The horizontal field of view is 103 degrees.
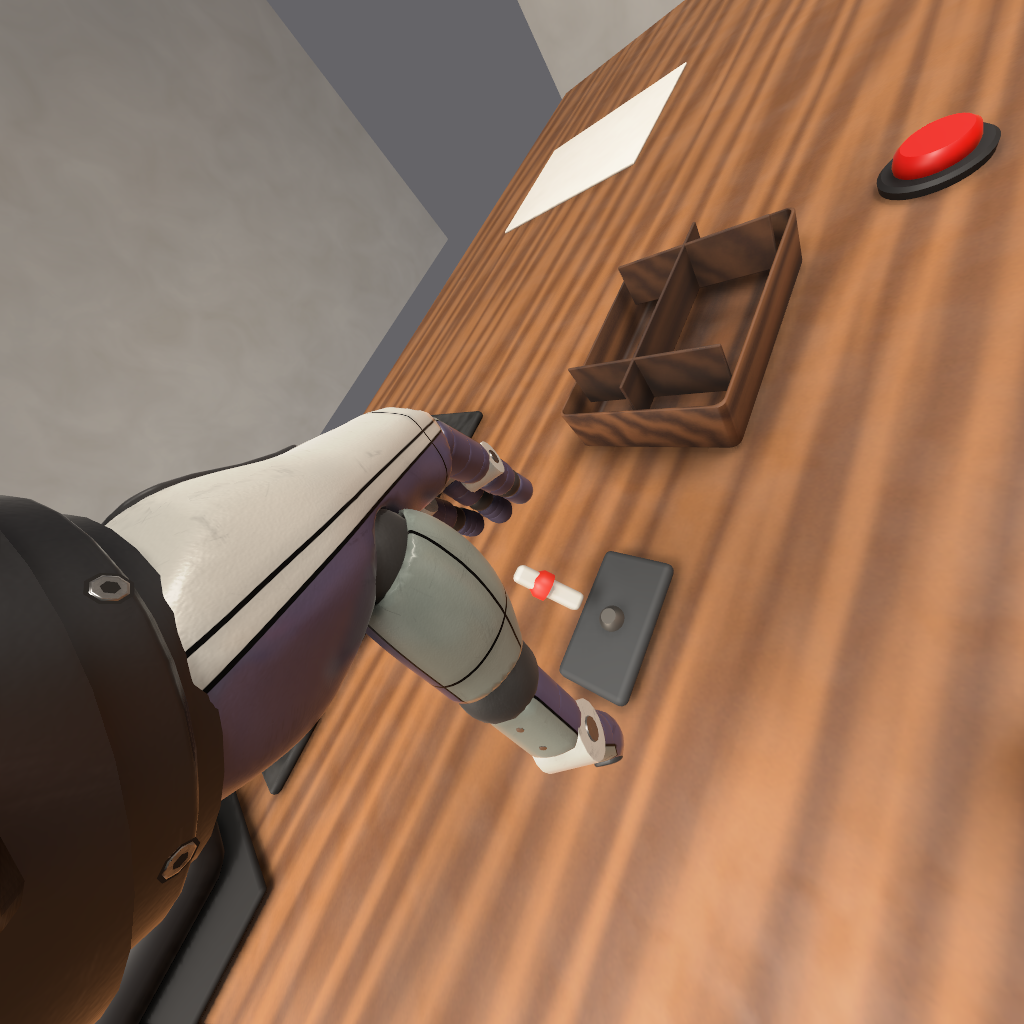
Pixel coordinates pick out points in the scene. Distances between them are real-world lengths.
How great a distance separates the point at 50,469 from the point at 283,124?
10.423 ft

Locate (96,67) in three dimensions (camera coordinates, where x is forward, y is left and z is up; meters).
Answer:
(2.596, 2.661, 2.847)

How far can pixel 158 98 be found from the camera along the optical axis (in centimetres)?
280.2

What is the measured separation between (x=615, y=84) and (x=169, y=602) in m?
1.471

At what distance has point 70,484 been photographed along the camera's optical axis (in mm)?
2744

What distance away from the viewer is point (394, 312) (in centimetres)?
414.0

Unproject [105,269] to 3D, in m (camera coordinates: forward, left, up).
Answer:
(2.732, 2.740, 1.634)

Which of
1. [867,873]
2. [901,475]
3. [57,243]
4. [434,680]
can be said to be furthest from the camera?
[57,243]

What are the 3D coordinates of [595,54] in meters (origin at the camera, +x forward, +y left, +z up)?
(2.450, -0.505, 2.766)

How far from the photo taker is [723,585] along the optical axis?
292 mm

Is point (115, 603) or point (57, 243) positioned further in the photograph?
point (57, 243)

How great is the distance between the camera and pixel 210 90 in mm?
2979

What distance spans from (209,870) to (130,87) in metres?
4.526

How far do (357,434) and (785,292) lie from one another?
426 mm

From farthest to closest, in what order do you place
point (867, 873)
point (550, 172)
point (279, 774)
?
point (550, 172) → point (279, 774) → point (867, 873)

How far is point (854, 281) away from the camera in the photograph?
0.346 m

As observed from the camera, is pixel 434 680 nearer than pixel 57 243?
Yes

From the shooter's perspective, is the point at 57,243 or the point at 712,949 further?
the point at 57,243

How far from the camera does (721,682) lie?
0.866 ft

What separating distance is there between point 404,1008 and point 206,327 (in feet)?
13.319

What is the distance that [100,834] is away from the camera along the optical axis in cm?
3.4

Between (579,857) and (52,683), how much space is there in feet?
1.062

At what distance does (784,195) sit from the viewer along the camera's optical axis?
1.475ft
